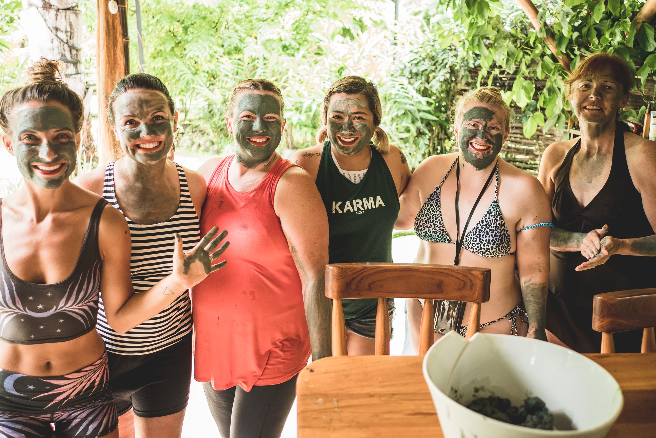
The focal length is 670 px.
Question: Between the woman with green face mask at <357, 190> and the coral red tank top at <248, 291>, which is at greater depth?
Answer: The woman with green face mask.

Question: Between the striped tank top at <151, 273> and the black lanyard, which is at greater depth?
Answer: The black lanyard.

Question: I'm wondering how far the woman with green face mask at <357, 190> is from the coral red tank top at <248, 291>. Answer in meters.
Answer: 0.47 meters.

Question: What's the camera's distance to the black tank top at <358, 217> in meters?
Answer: 1.95 meters.

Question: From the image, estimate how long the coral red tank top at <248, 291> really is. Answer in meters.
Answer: 0.59 meters.

